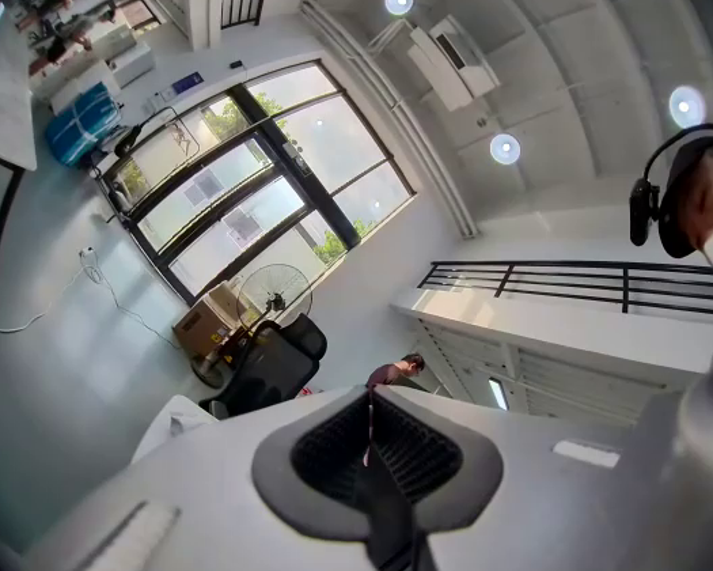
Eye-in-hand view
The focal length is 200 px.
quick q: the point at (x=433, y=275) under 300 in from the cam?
Yes
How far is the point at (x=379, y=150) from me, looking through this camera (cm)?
360.9 cm, roughly.
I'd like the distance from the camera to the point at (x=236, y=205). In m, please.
It's about 2.684 m away.
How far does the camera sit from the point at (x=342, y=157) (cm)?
330.4 cm.
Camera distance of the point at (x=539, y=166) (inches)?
Somewhere near 110.2 in.
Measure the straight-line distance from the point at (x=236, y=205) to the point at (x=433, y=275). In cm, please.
approx 348.0 cm
